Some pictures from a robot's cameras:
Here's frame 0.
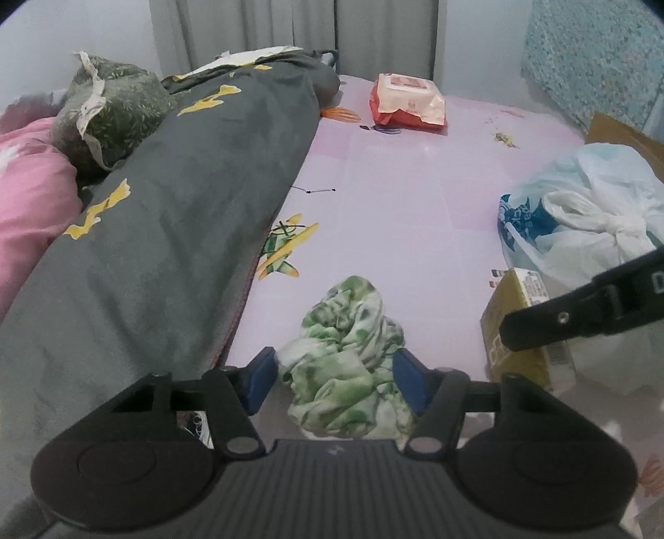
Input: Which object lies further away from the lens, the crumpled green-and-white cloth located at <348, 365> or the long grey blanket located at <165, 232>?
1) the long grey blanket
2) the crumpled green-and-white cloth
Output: 1
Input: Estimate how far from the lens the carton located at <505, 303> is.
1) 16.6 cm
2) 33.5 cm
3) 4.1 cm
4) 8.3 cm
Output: 1
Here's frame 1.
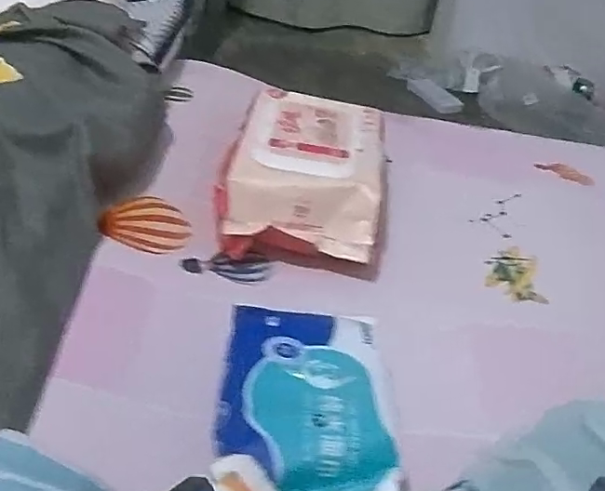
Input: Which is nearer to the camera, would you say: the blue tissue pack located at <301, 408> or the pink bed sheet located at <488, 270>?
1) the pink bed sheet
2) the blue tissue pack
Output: 2
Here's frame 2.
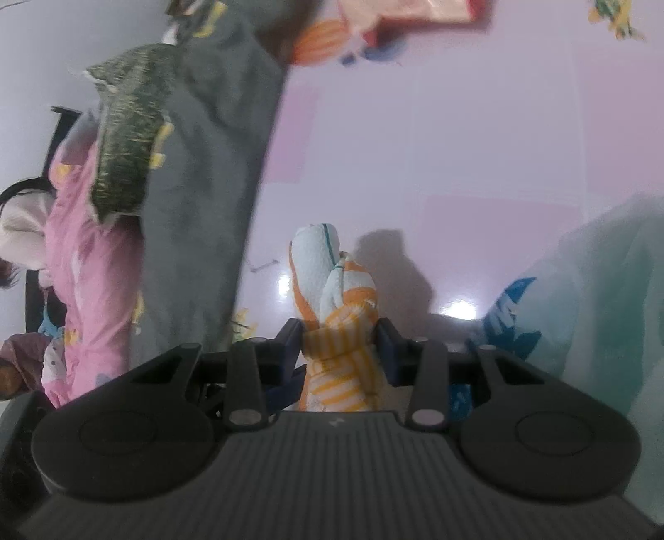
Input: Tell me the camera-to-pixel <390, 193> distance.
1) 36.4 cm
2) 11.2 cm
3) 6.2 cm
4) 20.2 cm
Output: 4
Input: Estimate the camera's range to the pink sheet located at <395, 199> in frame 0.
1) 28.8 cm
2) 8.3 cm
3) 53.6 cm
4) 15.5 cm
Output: 1
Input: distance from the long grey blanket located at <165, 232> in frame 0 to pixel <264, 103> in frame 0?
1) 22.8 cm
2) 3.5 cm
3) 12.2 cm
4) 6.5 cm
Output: 1
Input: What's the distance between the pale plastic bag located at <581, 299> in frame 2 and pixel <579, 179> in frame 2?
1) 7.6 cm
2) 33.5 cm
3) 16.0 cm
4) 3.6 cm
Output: 1
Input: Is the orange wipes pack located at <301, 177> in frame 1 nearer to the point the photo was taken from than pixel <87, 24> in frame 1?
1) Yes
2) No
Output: 1
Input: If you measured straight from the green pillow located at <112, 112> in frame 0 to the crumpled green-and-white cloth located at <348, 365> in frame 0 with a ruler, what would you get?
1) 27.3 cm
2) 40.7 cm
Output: 2
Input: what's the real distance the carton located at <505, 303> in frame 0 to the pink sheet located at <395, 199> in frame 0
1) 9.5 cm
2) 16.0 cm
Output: 2
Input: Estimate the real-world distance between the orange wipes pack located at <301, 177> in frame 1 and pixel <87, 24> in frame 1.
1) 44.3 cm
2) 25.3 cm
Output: 2
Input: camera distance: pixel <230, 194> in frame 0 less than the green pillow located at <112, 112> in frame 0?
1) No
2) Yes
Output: 2
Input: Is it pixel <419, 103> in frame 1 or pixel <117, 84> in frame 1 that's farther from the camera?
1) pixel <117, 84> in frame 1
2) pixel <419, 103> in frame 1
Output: 2
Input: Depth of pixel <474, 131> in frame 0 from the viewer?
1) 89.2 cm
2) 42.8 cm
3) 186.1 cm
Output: 2
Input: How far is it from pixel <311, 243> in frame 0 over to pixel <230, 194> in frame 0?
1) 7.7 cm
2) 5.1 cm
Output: 1
